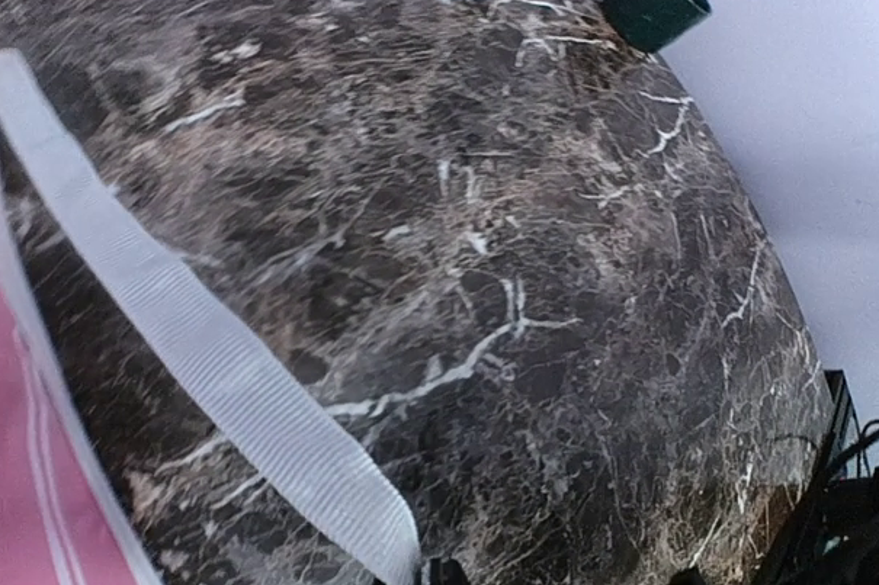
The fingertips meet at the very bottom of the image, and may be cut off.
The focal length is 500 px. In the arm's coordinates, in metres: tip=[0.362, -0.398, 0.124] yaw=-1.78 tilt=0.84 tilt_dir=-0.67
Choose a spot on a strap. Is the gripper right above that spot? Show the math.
Strap: pixel (297, 446)
Going straight down, the gripper lands at: (298, 527)
Offset right in the picture ~ -0.002 m
Offset up in the picture ~ 0.033 m
Picture right, in the arm's axes = (cos(yaw), sin(yaw)) = (cos(-1.78), sin(-1.78)) = (-0.208, -0.978)
Picture up, in the arm's axes = (-sin(yaw), cos(yaw)) = (0.978, -0.208)
Move = offset right * picture right + offset up * picture up = -0.002 * (-0.208, -0.978) + 0.033 * (0.978, -0.208) = (0.033, -0.005) m
New position = tip + move = (0.362, -0.398) + (0.033, -0.005) = (0.395, -0.403) m
Length of the move = sqrt(0.033**2 + (-0.005)**2) = 0.033 m
Lined up (within 0.02 m)? 0.033 >= 0.02, so no
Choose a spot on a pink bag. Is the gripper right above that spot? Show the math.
Pink bag: pixel (58, 584)
Going straight down, the gripper lands at: (298, 527)
Offset right in the picture ~ -0.093 m
Offset up in the picture ~ -0.024 m
Picture right, in the arm's axes = (cos(yaw), sin(yaw)) = (cos(-1.78), sin(-1.78)) = (-0.208, -0.978)
Picture up, in the arm's axes = (-sin(yaw), cos(yaw)) = (0.978, -0.208)
Move = offset right * picture right + offset up * picture up = -0.093 * (-0.208, -0.978) + (-0.024) * (0.978, -0.208) = (-0.004, 0.096) m
New position = tip + move = (0.362, -0.398) + (-0.004, 0.096) = (0.358, -0.302) m
Length of the move = sqrt((-0.004)**2 + 0.096**2) = 0.096 m
Lined up (within 0.02 m)? 0.096 >= 0.02, so no
